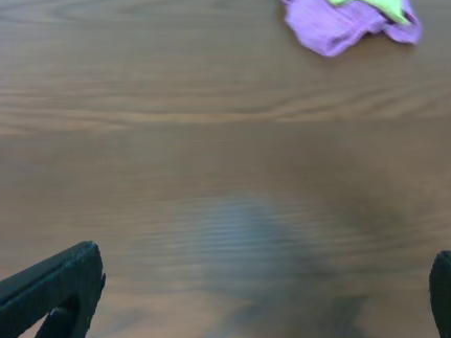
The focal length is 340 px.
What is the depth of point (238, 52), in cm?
44.0
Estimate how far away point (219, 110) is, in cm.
36.9
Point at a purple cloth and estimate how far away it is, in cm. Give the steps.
Position in the image: (329, 26)
Edges: (287, 23), (420, 23)
Size in pixels = 420 - 287 = 133 px
Real size ~ 18.7 cm
Depth = focal length * real size / size in pixels = 340 * 18.7 / 133 = 47.8 cm
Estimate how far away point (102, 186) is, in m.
0.301
